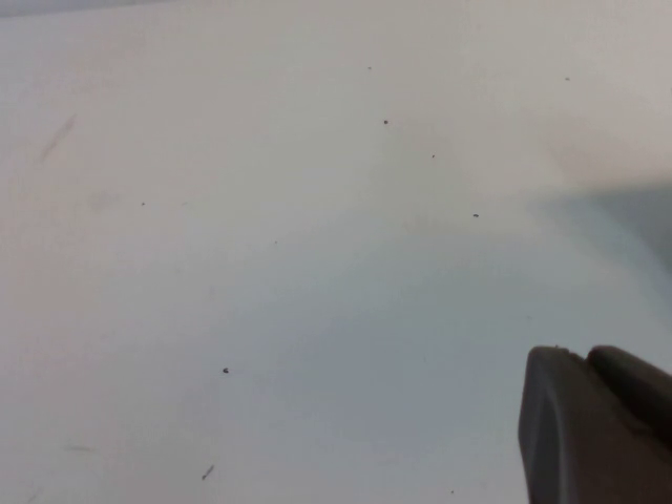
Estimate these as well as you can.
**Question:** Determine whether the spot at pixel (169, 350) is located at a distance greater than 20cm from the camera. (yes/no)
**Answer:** yes

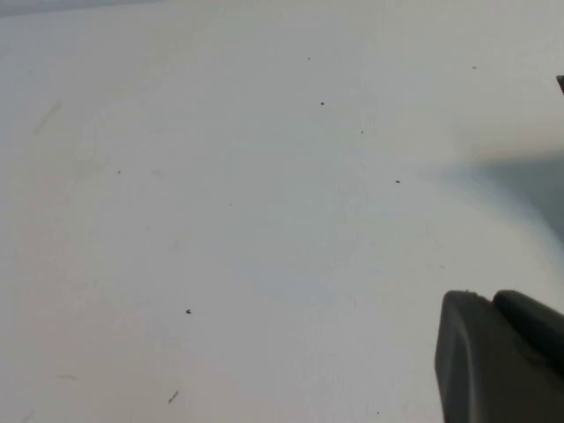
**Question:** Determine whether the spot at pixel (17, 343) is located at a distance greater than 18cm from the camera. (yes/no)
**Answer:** yes

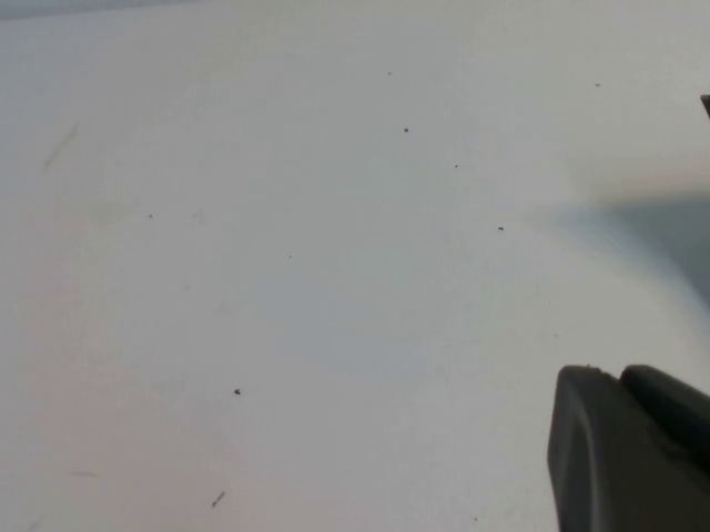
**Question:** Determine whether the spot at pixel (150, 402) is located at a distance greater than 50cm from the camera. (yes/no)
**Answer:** no

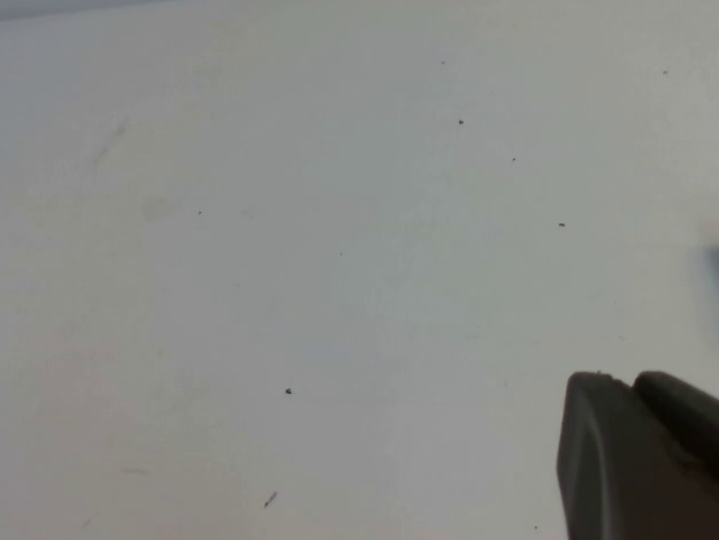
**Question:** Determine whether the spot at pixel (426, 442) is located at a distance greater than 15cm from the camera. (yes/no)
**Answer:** yes

